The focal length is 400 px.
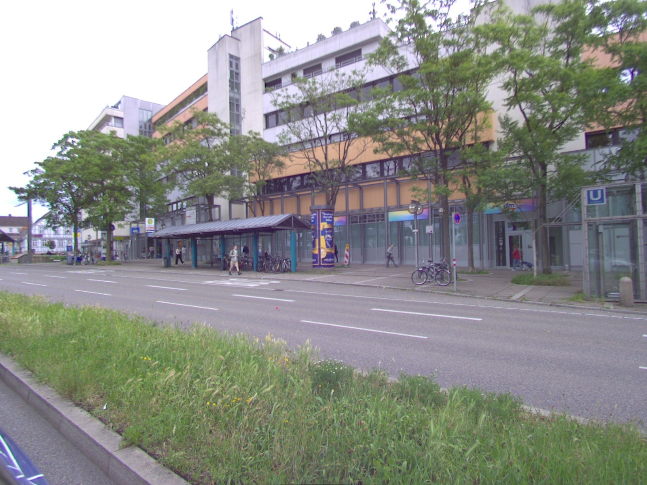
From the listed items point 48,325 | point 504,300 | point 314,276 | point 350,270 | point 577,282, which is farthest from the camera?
point 350,270

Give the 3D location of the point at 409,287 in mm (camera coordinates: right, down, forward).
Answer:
(3703, 1871, 17395)

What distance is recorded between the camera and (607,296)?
12084 mm

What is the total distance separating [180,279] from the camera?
24627 millimetres

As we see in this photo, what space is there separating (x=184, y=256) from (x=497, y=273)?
1273 inches

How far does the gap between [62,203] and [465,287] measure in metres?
37.9

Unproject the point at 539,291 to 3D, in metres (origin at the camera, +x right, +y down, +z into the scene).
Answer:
(8.12, 1.78, 15.18)

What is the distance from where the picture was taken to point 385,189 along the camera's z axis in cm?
2972

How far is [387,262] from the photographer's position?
28339 mm

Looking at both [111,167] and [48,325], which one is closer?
[48,325]

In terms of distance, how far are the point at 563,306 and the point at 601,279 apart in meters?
2.13

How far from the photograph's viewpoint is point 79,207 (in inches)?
1480

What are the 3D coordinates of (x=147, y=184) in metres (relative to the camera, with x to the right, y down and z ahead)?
(-16.75, -5.36, 38.40)

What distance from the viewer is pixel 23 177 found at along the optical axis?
38024mm

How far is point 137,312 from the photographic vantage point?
10.2 m

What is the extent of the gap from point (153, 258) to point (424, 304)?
45766mm

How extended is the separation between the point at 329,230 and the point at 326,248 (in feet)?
3.53

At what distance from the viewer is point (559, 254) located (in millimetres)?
27641

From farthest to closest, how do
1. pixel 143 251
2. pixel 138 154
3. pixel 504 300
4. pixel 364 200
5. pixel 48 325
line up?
pixel 143 251, pixel 138 154, pixel 364 200, pixel 504 300, pixel 48 325

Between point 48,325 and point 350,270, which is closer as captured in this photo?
point 48,325

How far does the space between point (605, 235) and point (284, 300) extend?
34.8 ft

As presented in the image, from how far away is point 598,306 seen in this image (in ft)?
37.6

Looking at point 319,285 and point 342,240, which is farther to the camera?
point 342,240
